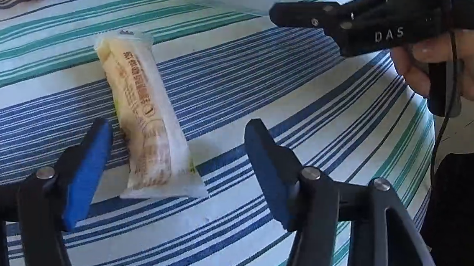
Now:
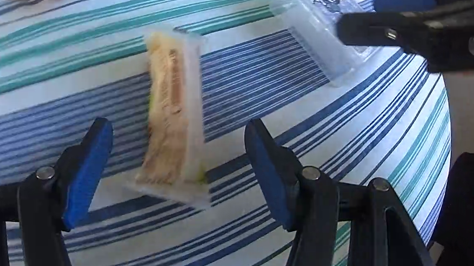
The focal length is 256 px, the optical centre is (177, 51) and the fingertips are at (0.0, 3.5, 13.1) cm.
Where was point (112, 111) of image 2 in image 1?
[78, 114]
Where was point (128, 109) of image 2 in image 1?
[93, 113]
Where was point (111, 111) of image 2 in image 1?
[78, 115]
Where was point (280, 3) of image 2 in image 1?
[252, 8]
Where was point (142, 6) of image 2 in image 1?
[114, 10]
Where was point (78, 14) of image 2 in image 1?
[50, 18]
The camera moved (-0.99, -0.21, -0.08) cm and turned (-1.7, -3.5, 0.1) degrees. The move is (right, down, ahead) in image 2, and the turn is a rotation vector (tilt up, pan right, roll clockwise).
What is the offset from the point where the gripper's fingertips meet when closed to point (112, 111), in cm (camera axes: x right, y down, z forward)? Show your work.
Match in image 1: (78, 114)
Lens distortion: too large to triangulate
Depth: about 13.4 cm
Right of the camera = (x - centre x) * depth / focal length = (112 - 177) * 13.4 / 256 = -3.4 cm
Down from the camera = (y - centre y) * depth / focal length = (111 - 51) * 13.4 / 256 = 3.1 cm
Offset = (right, down, depth) - fingertips = (-3.4, 3.1, 13.4) - (0.0, 3.5, 13.1) = (-3.4, -0.4, 0.3) cm
Would the fingertips close on that exact spot? maybe
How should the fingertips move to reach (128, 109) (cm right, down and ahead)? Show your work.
Match in image 1: (93, 113)
Lens distortion: too large to triangulate
Depth: about 13.6 cm
Right of the camera: about -2.7 cm
Down from the camera: about 3.2 cm
Offset = (right, down, depth) - fingertips = (-2.7, 3.2, 13.6) - (0.0, 3.5, 13.1) = (-2.7, -0.3, 0.5) cm
Would the fingertips close on that exact spot? maybe
